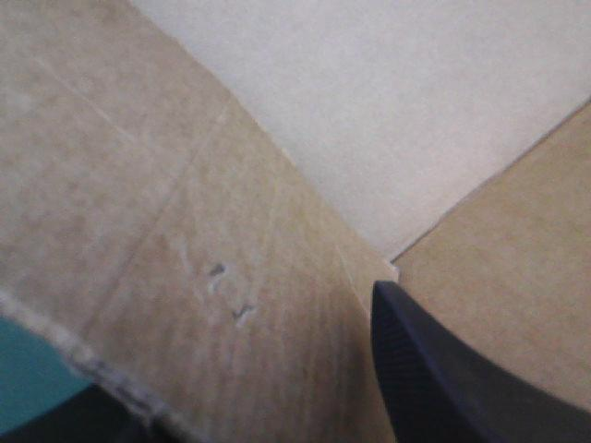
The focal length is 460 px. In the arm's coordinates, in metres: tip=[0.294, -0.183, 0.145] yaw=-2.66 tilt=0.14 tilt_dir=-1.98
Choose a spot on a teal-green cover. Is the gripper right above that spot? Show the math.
Teal-green cover: pixel (24, 384)
Going straight down, the gripper lands at: (297, 318)
Offset right in the image ≈ -0.108 m
Offset up in the image ≈ -0.061 m
Image right, in the arm's axes = (cos(yaw), sin(yaw)) = (cos(-2.66), sin(-2.66)) = (-0.886, -0.463)
Image up, in the arm's axes = (-sin(yaw), cos(yaw)) = (0.463, -0.886)
Move = offset right · image right + offset up · image up = -0.108 · (-0.886, -0.463) + (-0.061) · (0.463, -0.886) = (0.067, 0.104) m
New position = tip + move = (0.294, -0.183) + (0.067, 0.104) = (0.361, -0.079) m
Distance to move = √(0.067² + 0.104²) = 0.124 m
Lined up (within 0.02 m)? 0.124 ≥ 0.02, so no
